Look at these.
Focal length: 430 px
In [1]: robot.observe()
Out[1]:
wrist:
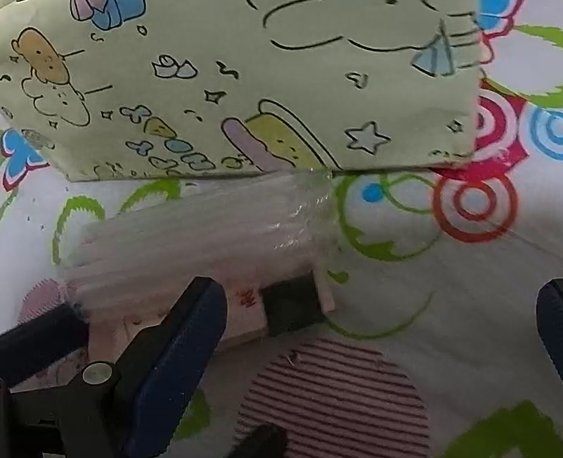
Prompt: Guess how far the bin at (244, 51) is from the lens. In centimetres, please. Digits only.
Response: 10.9

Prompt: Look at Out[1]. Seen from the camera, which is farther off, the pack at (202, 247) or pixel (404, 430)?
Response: pack at (202, 247)

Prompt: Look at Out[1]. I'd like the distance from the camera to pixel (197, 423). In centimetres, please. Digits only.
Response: 12.9

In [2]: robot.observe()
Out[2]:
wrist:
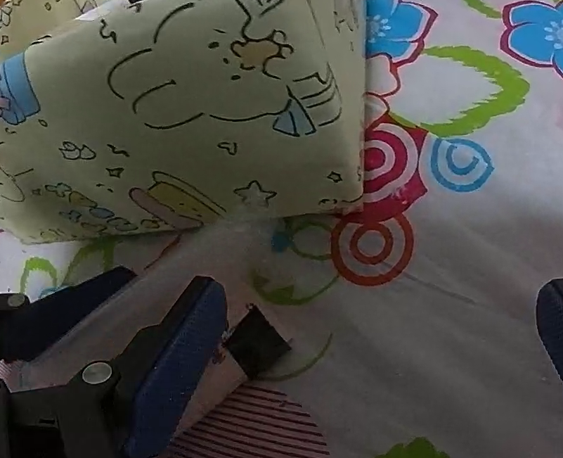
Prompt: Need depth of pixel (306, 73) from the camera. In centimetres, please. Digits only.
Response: 10.2

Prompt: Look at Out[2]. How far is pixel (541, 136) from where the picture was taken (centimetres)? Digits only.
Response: 14.5

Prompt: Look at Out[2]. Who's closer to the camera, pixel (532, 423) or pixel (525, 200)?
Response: pixel (532, 423)

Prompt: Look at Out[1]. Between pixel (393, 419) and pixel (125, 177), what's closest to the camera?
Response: pixel (393, 419)

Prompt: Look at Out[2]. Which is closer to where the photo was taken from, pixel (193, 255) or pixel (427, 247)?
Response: pixel (427, 247)

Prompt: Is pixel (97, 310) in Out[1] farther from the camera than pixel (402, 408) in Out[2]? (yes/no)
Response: yes

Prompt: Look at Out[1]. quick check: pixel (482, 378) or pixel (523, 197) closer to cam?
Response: pixel (482, 378)

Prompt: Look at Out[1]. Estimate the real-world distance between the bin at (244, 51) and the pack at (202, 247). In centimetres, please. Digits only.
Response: 6.6

